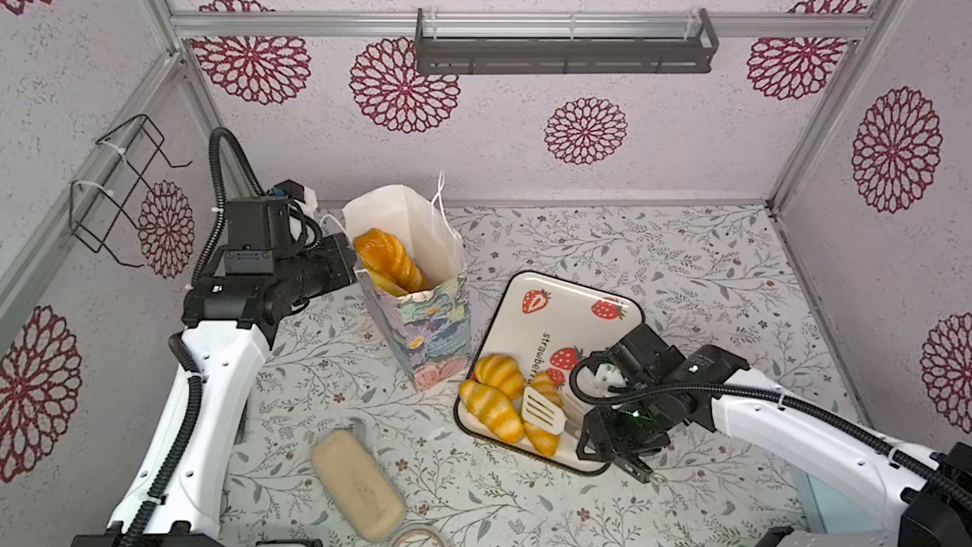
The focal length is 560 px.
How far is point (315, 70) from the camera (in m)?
1.038
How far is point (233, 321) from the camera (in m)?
0.503
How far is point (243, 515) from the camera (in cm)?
83.2
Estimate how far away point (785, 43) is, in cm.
99.8
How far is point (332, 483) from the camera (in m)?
0.841
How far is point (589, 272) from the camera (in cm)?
112.8
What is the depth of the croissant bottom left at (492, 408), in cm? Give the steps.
Endpoints: (463, 380), (521, 437)
Actual size ≈ 13.0 cm
Size in pixels = √((521 − 463)² + (437 − 380)²) = 81 px
Depth = focal length × actual size / size in pixels = 560 × 13.0 / 81 = 89.9 cm
